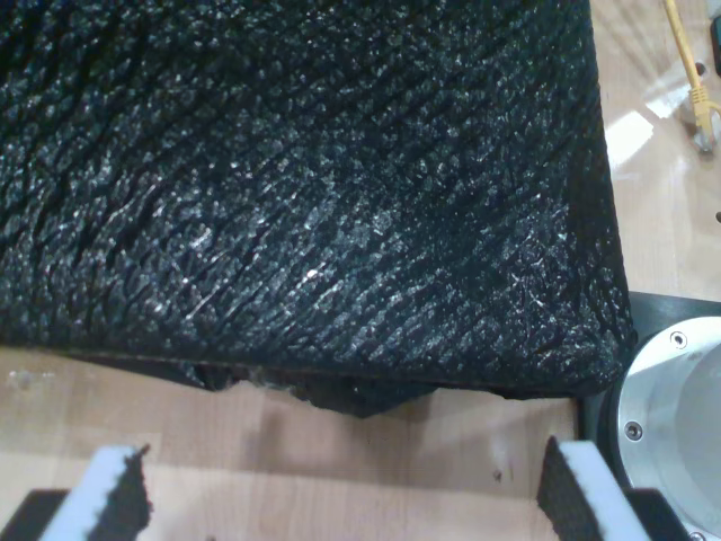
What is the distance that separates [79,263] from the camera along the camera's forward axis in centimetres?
22.9

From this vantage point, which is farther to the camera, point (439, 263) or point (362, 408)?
point (362, 408)

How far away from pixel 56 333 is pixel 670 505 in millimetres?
266

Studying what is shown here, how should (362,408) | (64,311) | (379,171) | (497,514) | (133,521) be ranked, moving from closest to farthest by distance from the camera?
(133,521) → (64,311) → (379,171) → (362,408) → (497,514)

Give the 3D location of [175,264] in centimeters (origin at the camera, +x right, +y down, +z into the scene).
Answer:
(-6.3, -0.4, 23.2)

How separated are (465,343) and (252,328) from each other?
7.4 cm

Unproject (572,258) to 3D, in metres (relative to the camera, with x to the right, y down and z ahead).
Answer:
(0.079, -0.006, 0.257)

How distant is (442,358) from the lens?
238 mm

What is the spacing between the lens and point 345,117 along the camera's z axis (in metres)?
0.265

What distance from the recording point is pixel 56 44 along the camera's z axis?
0.262 m

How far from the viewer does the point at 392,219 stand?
250 millimetres

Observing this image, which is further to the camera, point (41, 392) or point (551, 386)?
point (41, 392)

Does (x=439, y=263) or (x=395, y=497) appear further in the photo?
(x=395, y=497)

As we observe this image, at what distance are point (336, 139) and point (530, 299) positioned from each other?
0.093 meters

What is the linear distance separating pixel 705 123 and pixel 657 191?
0.156ft

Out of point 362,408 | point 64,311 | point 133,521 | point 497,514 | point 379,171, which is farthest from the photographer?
point 497,514

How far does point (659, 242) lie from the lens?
1.225 ft

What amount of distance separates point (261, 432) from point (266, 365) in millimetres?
87

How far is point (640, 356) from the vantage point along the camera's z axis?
1.086ft

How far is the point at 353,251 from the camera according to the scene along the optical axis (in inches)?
9.57

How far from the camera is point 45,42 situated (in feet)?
0.853

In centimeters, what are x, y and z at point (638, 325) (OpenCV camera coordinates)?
(13.9, 2.5, 34.7)
